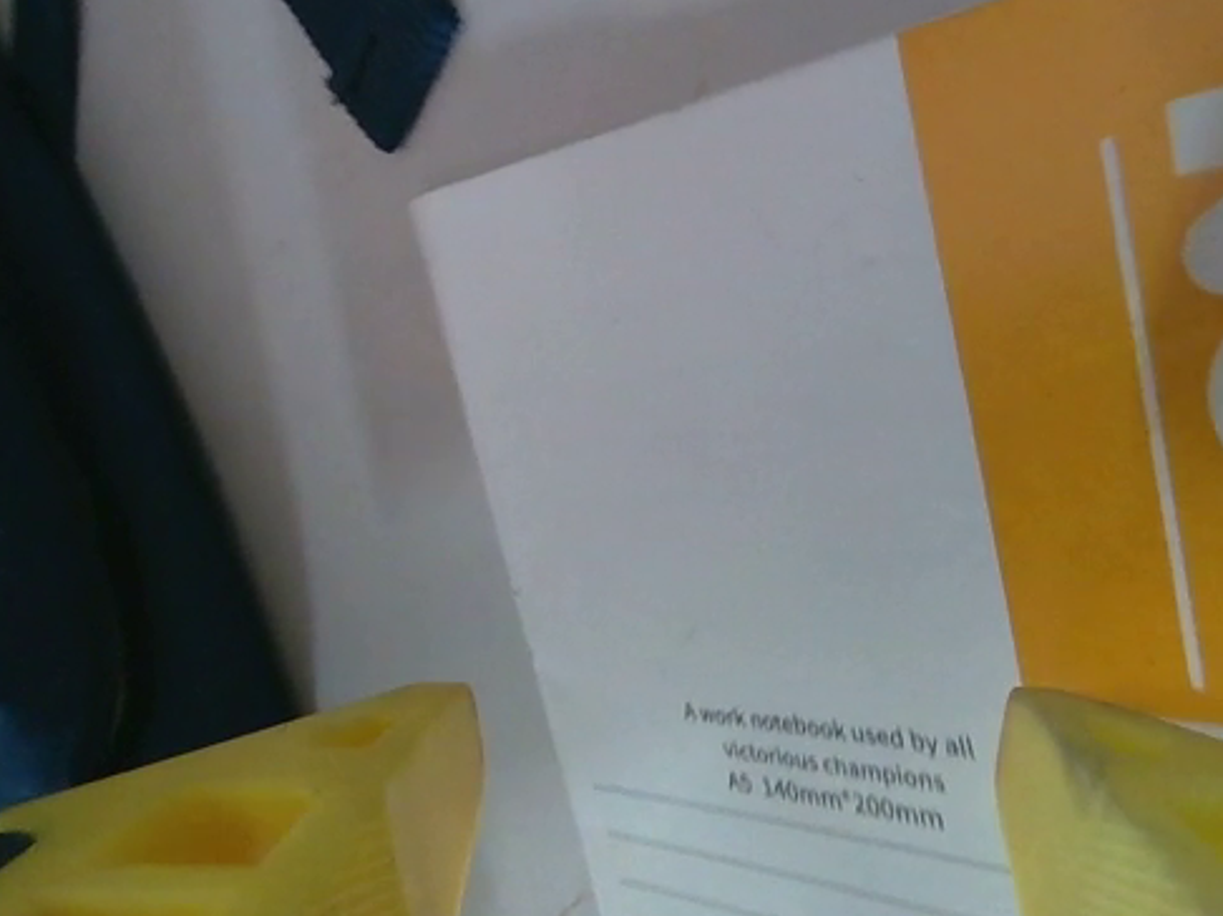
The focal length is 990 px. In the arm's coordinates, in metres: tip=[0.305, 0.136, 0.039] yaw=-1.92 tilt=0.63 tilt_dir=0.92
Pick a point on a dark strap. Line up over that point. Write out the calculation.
Dark strap: pixel (376, 16)
Spot straight below the gripper: (866, 623)
Offset right in the picture ≈ -0.078 m
Offset up in the picture ≈ 0.068 m
Picture right, in the arm's axes = (cos(yaw), sin(yaw)) = (cos(-1.92), sin(-1.92)) = (-0.342, -0.940)
Picture up, in the arm's axes = (-sin(yaw), cos(yaw)) = (0.940, -0.342)
Move = offset right × picture right + offset up × picture up = -0.078 × (-0.342, -0.940) + 0.068 × (0.940, -0.342) = (0.091, 0.050) m
New position = tip + move = (0.305, 0.136) + (0.091, 0.050) = (0.396, 0.186) m
Length of the move = √(0.091² + 0.050²) = 0.104 m
Already lined up (within 0.02 m)? 0.104 ≥ 0.02, so no
